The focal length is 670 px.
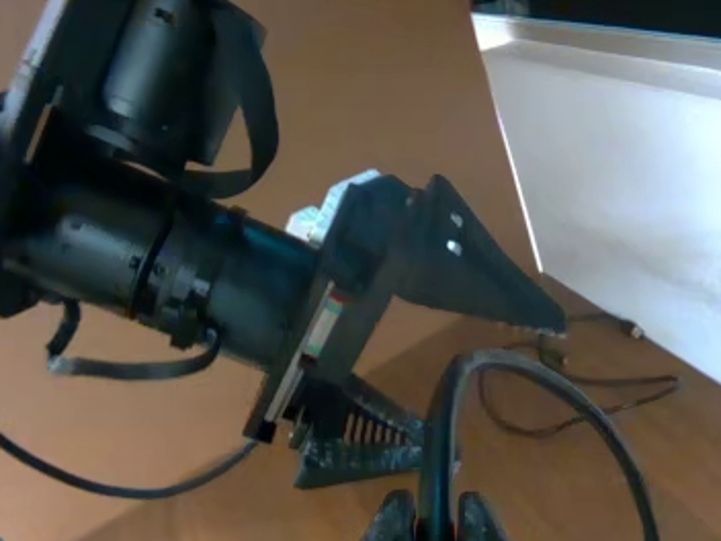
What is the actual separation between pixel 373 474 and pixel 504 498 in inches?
18.81

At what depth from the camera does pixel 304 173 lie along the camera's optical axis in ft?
2.84

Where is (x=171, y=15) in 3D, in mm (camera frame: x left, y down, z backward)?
(63, -86, -237)

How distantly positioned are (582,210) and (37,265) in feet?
2.39

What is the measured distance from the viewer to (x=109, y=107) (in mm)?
238

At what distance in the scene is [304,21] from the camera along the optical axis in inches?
31.60

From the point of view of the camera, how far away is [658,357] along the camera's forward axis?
810 mm

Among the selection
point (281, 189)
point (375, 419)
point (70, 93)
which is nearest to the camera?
point (70, 93)

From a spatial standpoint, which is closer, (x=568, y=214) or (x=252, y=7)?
(x=252, y=7)

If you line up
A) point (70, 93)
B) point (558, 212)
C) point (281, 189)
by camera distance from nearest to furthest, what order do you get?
point (70, 93), point (281, 189), point (558, 212)

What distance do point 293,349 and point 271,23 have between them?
62.7cm

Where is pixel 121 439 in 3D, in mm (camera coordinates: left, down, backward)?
(307, 221, -893)

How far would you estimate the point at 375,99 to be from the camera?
0.87 meters

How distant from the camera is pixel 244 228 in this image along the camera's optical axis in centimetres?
25.9

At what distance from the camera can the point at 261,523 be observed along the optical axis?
0.82m

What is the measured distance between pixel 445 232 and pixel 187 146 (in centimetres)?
9.9

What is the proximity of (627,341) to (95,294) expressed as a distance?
2.484ft

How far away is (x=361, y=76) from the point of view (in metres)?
0.85

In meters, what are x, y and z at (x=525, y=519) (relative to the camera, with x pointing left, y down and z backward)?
(-0.177, 0.268, -0.689)

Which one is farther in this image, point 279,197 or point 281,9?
point 279,197

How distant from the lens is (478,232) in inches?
10.55

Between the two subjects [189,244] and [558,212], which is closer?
[189,244]
